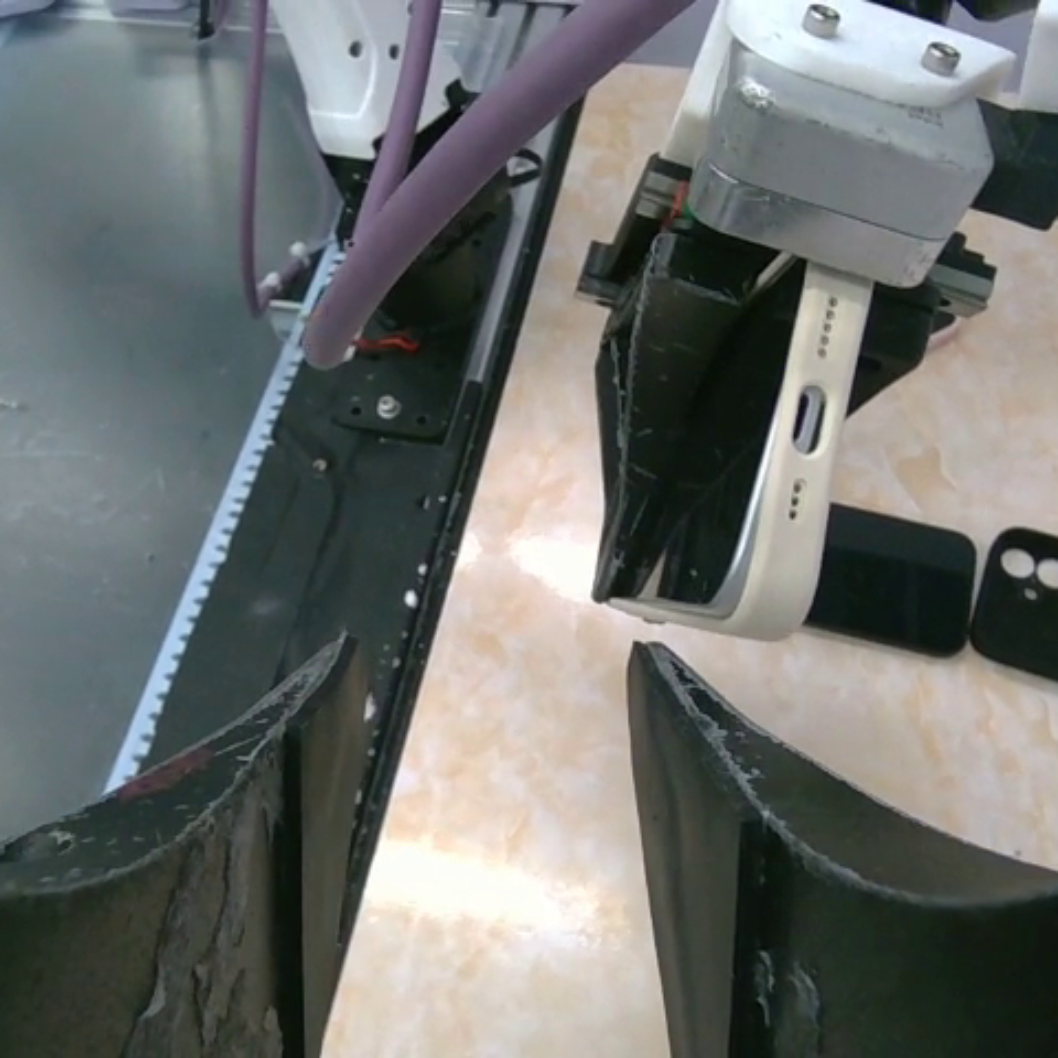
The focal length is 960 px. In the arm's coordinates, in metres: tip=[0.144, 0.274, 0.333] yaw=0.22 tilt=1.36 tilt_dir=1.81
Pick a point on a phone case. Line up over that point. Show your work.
Phone case: at (895, 589)
Spot straight below the gripper: (546, 919)
Gap right in the image ~ 0.182 m
Gap up in the image ~ 0.157 m
Image right, in the arm's axes = (cos(yaw), sin(yaw)) = (cos(0.22), sin(0.22)) = (0.976, 0.218)
Image up, in the arm's axes = (-sin(yaw), cos(yaw)) = (-0.218, 0.976)
Move = gap right * image right + gap up * image up = 0.182 * (0.976, 0.218) + 0.157 * (-0.218, 0.976) = (0.143, 0.193) m
Target = tip + move = (0.144, 0.274) + (0.143, 0.193) = (0.287, 0.467) m
Distance to move = sqrt(0.143**2 + 0.193**2) = 0.240 m
Lined up already (within 0.02 m)? 0.240 >= 0.02, so no
